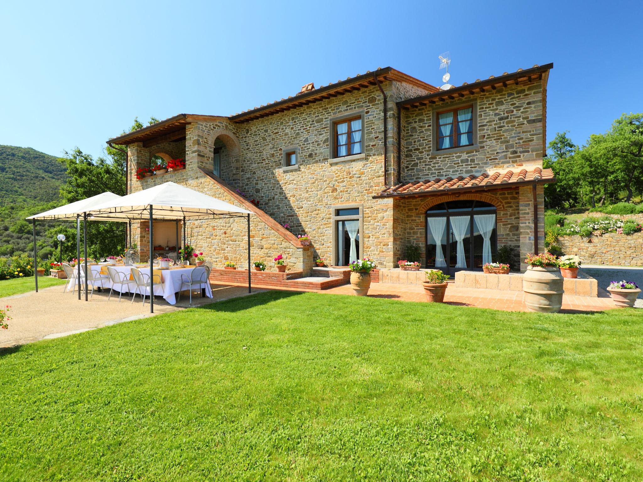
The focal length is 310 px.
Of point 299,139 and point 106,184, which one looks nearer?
point 299,139

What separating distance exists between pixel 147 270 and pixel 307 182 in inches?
268

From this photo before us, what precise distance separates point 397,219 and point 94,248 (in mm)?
22353

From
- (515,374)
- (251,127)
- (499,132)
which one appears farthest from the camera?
(251,127)

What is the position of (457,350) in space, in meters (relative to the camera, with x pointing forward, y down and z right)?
(4.14, 1.44, 1.79)

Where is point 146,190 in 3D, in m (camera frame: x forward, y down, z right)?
(7.60, -1.22, -4.23)

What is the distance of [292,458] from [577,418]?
2.41 m

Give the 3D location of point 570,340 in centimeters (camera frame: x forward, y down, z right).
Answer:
(452, 143, 359)

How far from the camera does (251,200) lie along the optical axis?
46.1ft

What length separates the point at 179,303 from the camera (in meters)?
7.55

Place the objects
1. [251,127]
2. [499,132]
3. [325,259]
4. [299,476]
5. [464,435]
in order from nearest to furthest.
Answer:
[299,476]
[464,435]
[499,132]
[325,259]
[251,127]

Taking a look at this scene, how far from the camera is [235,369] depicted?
11.8 feet

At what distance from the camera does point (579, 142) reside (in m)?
40.2

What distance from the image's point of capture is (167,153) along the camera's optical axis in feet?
57.7

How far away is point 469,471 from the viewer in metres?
2.08

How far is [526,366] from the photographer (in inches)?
143

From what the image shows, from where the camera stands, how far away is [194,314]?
631cm

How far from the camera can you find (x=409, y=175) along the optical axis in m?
11.5

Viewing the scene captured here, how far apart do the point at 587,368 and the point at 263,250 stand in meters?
9.24

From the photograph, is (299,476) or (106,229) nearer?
(299,476)

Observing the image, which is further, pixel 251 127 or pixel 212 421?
pixel 251 127

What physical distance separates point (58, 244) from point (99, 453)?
25715 millimetres

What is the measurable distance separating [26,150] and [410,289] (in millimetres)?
47325
